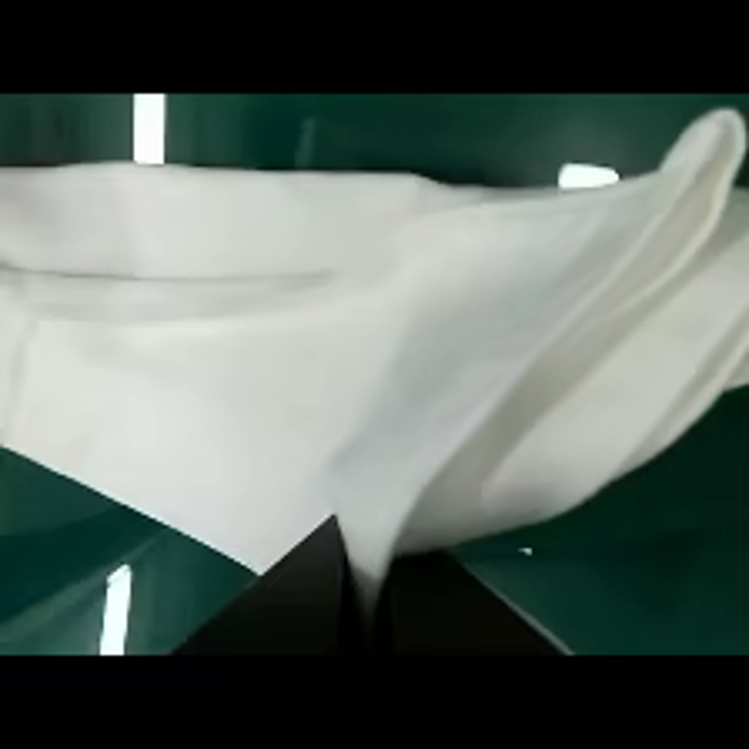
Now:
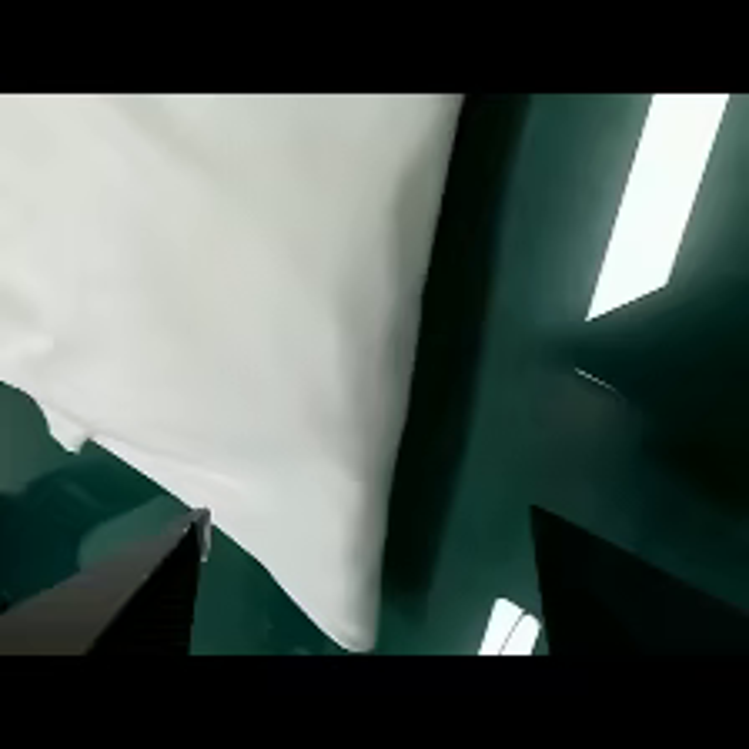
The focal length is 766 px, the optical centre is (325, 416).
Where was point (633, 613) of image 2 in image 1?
on the gripper
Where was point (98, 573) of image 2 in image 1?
on the gripper
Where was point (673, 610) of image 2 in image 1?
on the gripper
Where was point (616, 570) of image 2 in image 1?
on the gripper
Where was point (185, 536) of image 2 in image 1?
on the gripper
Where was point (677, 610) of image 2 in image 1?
on the gripper
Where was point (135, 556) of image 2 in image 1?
on the gripper
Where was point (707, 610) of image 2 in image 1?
on the gripper
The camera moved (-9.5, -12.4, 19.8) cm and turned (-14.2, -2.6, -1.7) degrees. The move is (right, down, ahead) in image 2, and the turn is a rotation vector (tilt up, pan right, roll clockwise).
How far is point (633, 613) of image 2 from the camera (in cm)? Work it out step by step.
Match in image 1: it moves with the camera, so can't triangulate
Depth by eye ≈ 11.9 cm
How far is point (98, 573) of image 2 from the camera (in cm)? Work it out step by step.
Match in image 1: it moves with the camera, so can't triangulate
Depth by eye ≈ 13.1 cm
